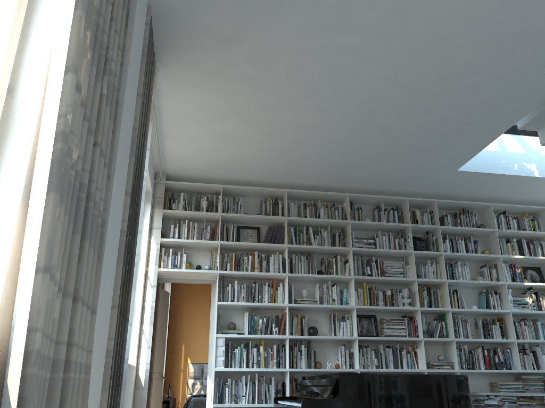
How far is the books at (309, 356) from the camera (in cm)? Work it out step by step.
Edge pixels: (308, 341), (309, 368)
Real span ≈ 32.9 cm
Span in the image = √((309 − 308)² + (368 − 341)²) = 27 px
Focal length ≈ 470 px
Depth = focal length × real span / span in the image = 470 × 32.9 / 27 = 572.7 cm
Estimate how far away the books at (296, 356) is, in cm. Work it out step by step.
Edge pixels: (296, 341), (296, 368)
Real span ≈ 31.9 cm
Span in the image = 368 − 341 = 27 px
Depth = focal length × real span / span in the image = 470 × 31.9 / 27 = 555.3 cm
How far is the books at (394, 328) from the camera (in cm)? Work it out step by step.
Edge pixels: (380, 327), (406, 327)
Real span ≈ 32.7 cm
Span in the image = 406 − 380 = 26 px
Depth = focal length × real span / span in the image = 470 × 32.7 / 26 = 591.1 cm
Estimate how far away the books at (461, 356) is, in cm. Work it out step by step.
Edge pixels: (458, 343), (463, 369)
Real span ≈ 33.0 cm
Span in the image = √((463 − 458)² + (369 − 343)²) = 26 px
Depth = focal length × real span / span in the image = 470 × 33.0 / 26 = 596.5 cm
